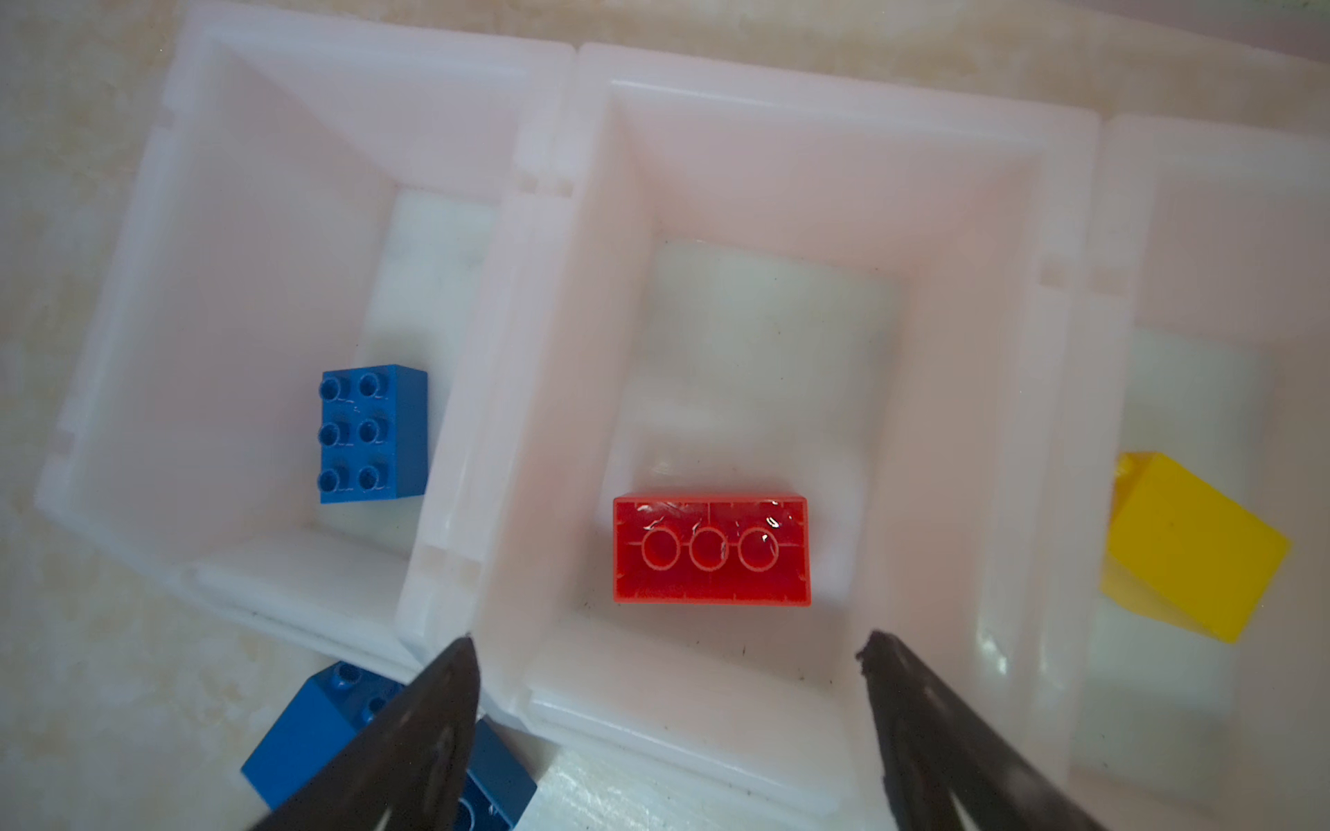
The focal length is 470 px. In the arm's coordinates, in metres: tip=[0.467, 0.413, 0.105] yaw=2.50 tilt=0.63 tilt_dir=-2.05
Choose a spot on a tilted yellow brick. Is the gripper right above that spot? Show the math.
Tilted yellow brick: pixel (1195, 546)
Where the gripper would land: (689, 601)
Error right in the image ~ 0.141 m
Error up in the image ~ 0.020 m
Image right, in the arm's axes = (cos(yaw), sin(yaw)) = (cos(2.50), sin(2.50)) = (-0.801, 0.598)
Image up, in the arm's axes = (-sin(yaw), cos(yaw)) = (-0.598, -0.801)
Move = error right * image right + error up * image up = 0.141 * (-0.801, 0.598) + 0.020 * (-0.598, -0.801) = (-0.125, 0.068) m
Goal = tip + move = (0.467, 0.413) + (-0.125, 0.068) = (0.342, 0.481) m
Length of the move = sqrt((-0.125)**2 + 0.068**2) = 0.142 m
Lined up (within 0.02 m)? 0.142 >= 0.02, so no
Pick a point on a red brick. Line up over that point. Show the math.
Red brick: pixel (711, 550)
Where the gripper would land: (689, 601)
Error right in the image ~ 0.007 m
Error up in the image ~ 0.015 m
Image right, in the arm's axes = (cos(yaw), sin(yaw)) = (cos(2.50), sin(2.50)) = (-0.801, 0.598)
Image up, in the arm's axes = (-sin(yaw), cos(yaw)) = (-0.598, -0.801)
Move = error right * image right + error up * image up = 0.007 * (-0.801, 0.598) + 0.015 * (-0.598, -0.801) = (-0.015, -0.008) m
Goal = tip + move = (0.467, 0.413) + (-0.015, -0.008) = (0.452, 0.405) m
Length of the move = sqrt((-0.015)**2 + (-0.008)**2) = 0.017 m
Lined up before the move (within 0.02 m)? 0.017 < 0.02, so yes
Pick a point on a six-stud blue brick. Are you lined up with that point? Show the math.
Six-stud blue brick: pixel (374, 433)
Where the gripper would land: (689, 601)
Error right in the image ~ -0.117 m
Error up in the image ~ 0.051 m
Image right, in the arm's axes = (cos(yaw), sin(yaw)) = (cos(2.50), sin(2.50)) = (-0.801, 0.598)
Image up, in the arm's axes = (-sin(yaw), cos(yaw)) = (-0.598, -0.801)
Move = error right * image right + error up * image up = -0.117 * (-0.801, 0.598) + 0.051 * (-0.598, -0.801) = (0.063, -0.111) m
Goal = tip + move = (0.467, 0.413) + (0.063, -0.111) = (0.530, 0.302) m
Length of the move = sqrt(0.063**2 + (-0.111)**2) = 0.128 m
Lined up (within 0.02 m)? 0.128 >= 0.02, so no
